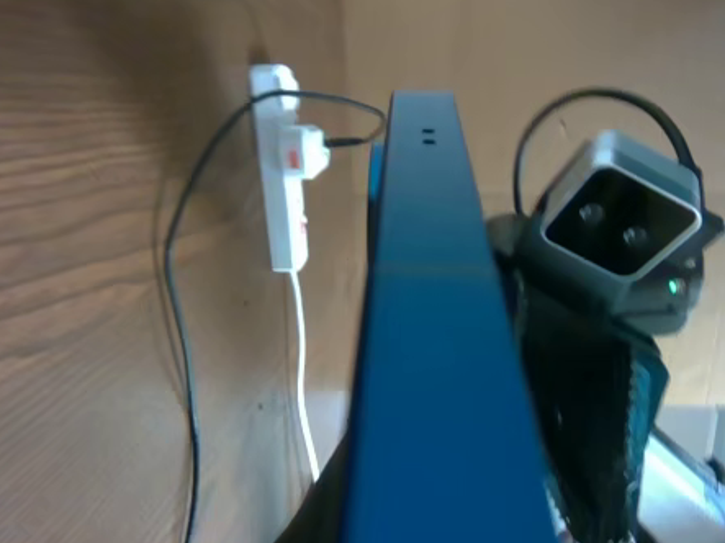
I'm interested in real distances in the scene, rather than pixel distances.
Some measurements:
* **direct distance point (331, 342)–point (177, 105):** 49.7 cm
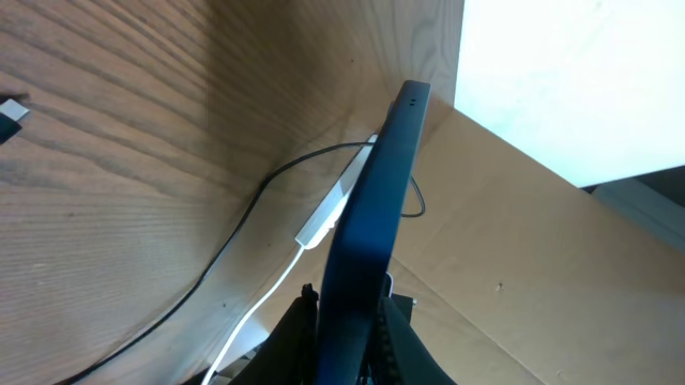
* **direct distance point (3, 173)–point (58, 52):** 5.9 cm
